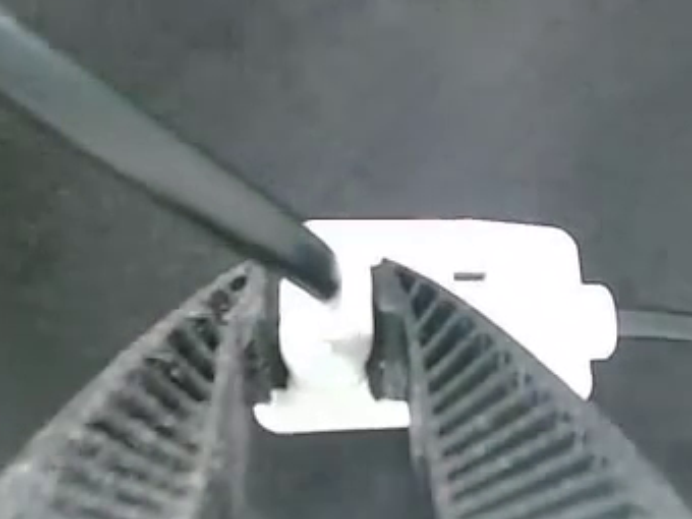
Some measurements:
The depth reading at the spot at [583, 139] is 19 cm.
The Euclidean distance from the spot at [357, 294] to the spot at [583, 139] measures 8 cm.
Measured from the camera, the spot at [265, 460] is 17 cm away.
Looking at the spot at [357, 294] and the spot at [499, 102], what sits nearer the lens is the spot at [357, 294].
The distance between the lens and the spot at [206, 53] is 18 cm.
